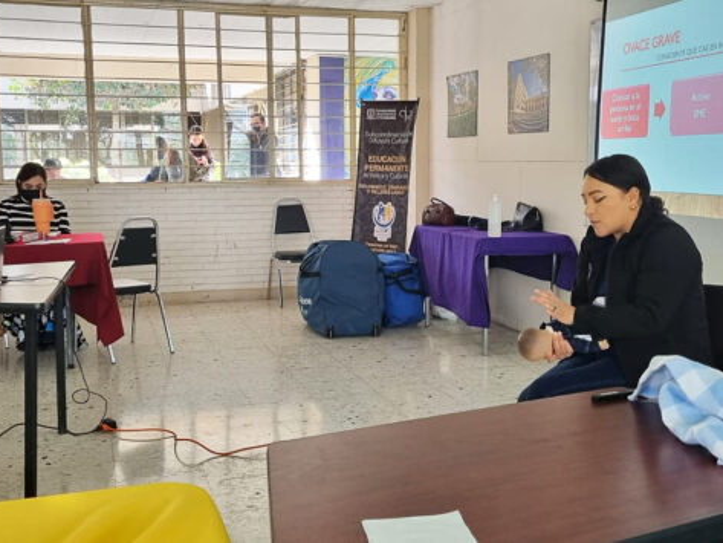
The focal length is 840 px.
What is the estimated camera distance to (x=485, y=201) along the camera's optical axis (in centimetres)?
610

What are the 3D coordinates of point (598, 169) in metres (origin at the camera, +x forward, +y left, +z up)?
(2.31, -0.66, 0.28)

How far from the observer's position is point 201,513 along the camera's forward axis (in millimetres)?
1330

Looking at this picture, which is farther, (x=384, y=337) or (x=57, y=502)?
(x=384, y=337)

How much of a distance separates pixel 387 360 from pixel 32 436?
8.10 ft

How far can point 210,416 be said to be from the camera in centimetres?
386

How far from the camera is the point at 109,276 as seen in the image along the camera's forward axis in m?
4.57

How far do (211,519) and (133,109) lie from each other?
19.9 feet

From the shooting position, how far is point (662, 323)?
2172 millimetres

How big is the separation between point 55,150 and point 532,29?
3.89m

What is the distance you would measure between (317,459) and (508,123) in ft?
15.5

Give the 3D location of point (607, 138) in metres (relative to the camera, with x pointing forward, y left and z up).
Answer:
(4.41, -1.31, 0.71)

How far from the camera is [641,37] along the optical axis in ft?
13.4

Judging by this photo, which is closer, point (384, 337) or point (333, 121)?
point (384, 337)

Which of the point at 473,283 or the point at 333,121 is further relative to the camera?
the point at 333,121

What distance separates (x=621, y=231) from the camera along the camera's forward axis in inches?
92.7

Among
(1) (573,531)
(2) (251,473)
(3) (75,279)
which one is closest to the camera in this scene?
(1) (573,531)

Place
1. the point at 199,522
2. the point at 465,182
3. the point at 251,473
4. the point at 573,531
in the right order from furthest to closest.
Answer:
the point at 465,182, the point at 251,473, the point at 199,522, the point at 573,531

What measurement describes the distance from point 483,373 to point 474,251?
756 millimetres

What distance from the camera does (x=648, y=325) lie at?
2179 millimetres

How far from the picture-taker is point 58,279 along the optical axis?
10.4 ft

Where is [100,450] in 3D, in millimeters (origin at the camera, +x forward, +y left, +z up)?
(3434, 1063, -728)

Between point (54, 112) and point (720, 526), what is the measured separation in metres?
6.57
